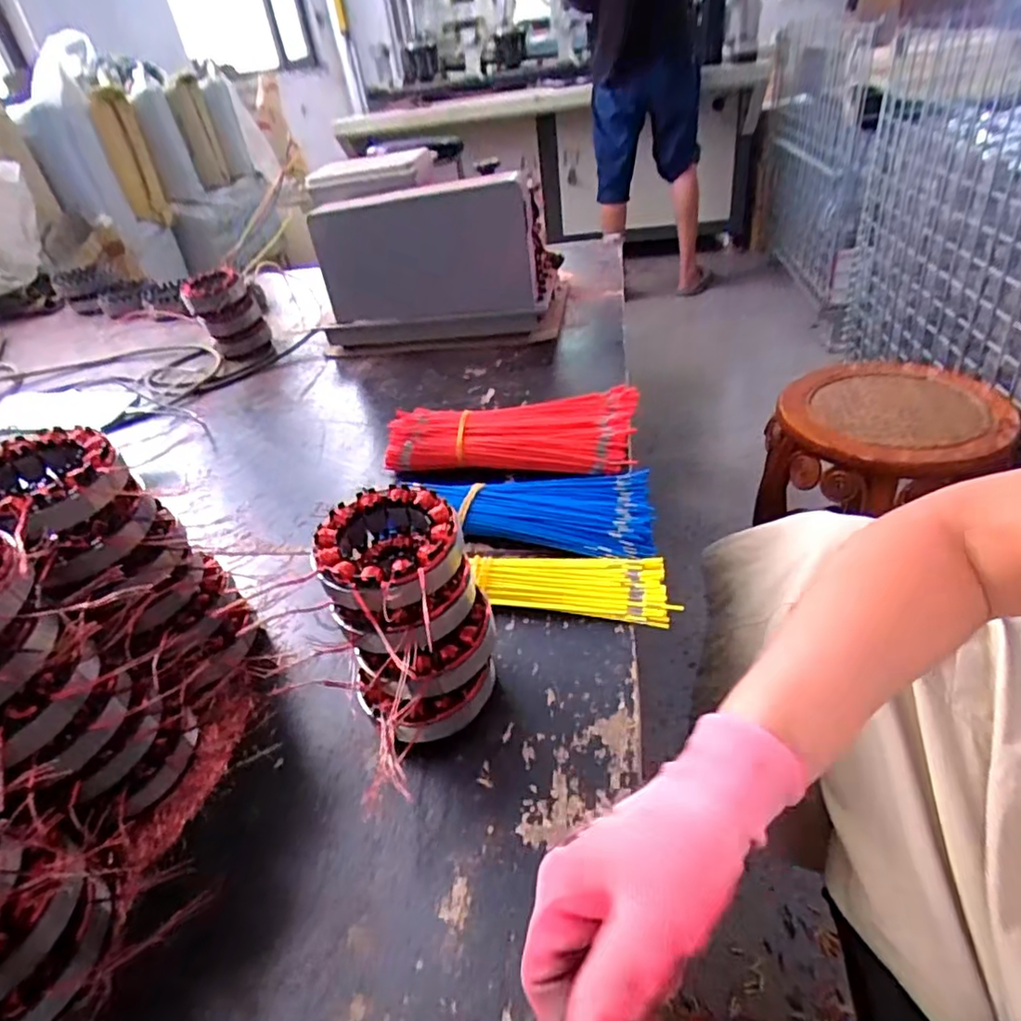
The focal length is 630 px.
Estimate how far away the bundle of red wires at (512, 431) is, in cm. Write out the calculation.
Edge pixels: (388, 428), (634, 428)
Real size ≈ 25.1 cm
Size in pixels = 634 - 388 = 246 px
Distance from the camera = focal length * real size / size in pixels = 630 * 25.1 / 246 = 64.3 cm
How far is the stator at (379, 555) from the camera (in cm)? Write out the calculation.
Edge pixels: (312, 547), (462, 547)
Real size ≈ 9.0 cm
Size in pixels = 462 - 312 = 150 px
Distance from the camera = focal length * real size / size in pixels = 630 * 9.0 / 150 = 37.8 cm
